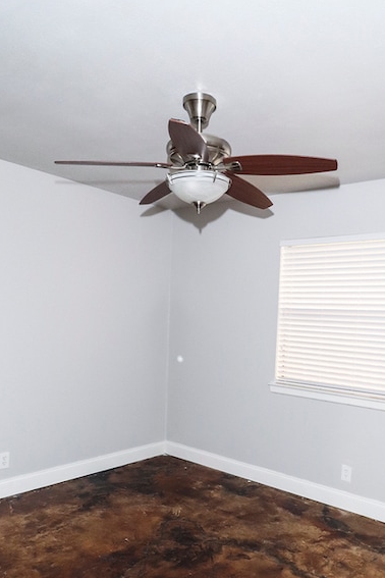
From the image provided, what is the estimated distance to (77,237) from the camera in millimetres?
4270

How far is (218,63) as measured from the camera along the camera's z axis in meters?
2.20

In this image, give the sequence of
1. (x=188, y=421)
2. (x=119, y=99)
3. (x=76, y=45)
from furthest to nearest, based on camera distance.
(x=188, y=421) → (x=119, y=99) → (x=76, y=45)

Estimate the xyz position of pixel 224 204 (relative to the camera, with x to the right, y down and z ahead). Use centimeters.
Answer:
(29, -72, 454)

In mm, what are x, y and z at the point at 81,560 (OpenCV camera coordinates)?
(-657, 1598, 2762)

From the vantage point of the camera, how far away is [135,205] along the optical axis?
4710mm

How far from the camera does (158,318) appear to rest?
4.90 meters

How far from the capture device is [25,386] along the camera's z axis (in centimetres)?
387

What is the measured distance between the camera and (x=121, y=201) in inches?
181

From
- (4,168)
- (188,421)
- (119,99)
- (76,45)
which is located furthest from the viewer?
(188,421)

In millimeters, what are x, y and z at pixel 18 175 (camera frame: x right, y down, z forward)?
(-1269, -802, 3901)

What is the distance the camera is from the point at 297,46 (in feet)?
6.69

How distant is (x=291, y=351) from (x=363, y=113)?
2039mm

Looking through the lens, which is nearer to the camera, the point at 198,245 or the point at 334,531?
the point at 334,531

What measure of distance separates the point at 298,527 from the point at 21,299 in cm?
265

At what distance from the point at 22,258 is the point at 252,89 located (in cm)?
226

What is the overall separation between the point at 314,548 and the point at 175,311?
2.64 m

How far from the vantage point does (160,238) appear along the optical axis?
194 inches

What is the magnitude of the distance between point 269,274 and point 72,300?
165 centimetres

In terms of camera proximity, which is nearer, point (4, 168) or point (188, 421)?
point (4, 168)

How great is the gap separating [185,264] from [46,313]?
1.46 m

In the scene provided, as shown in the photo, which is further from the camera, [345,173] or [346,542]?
[345,173]

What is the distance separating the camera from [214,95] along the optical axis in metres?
2.48
